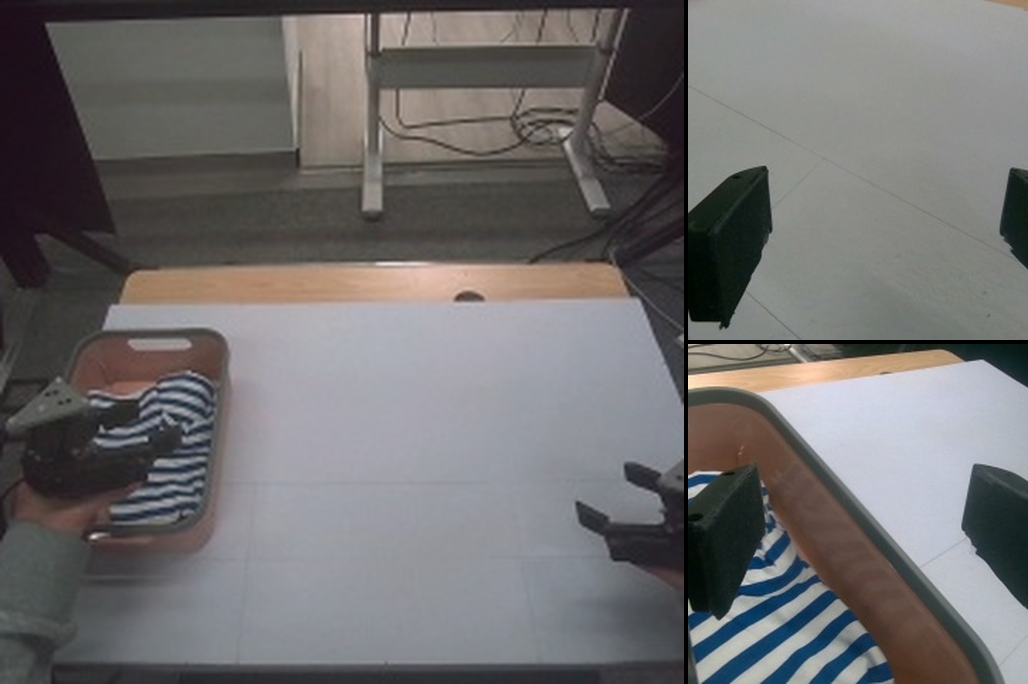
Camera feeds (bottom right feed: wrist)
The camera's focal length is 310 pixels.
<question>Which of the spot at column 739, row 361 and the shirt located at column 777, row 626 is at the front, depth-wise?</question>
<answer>shirt located at column 777, row 626</answer>
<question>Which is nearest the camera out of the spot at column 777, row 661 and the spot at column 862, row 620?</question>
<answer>spot at column 777, row 661</answer>
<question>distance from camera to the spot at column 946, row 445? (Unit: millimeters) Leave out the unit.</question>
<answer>411</answer>
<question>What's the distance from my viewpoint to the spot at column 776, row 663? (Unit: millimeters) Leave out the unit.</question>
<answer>168</answer>
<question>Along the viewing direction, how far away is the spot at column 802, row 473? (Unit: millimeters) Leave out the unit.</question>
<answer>214</answer>
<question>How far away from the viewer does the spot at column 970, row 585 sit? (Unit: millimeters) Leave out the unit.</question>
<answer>271</answer>
